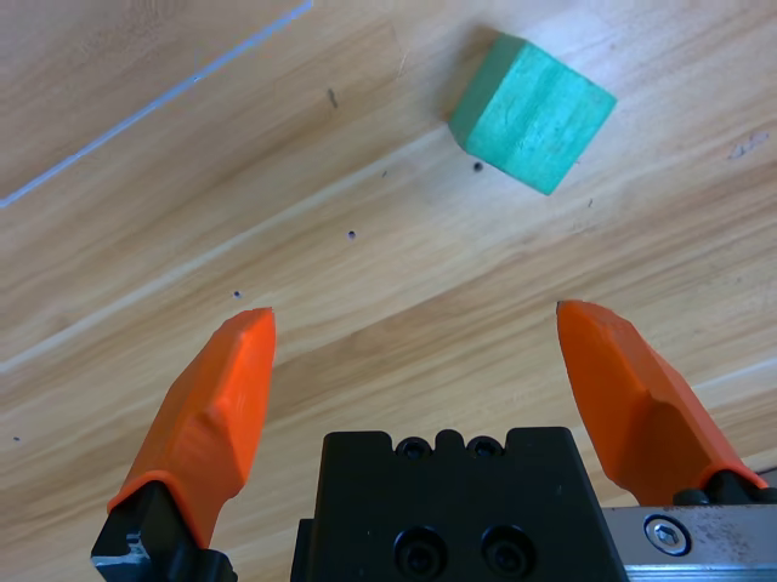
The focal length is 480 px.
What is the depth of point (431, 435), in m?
0.31
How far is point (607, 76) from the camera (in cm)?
19.7
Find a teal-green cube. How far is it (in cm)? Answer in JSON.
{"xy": [531, 110], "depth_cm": 16.5}
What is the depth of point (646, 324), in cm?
26.9
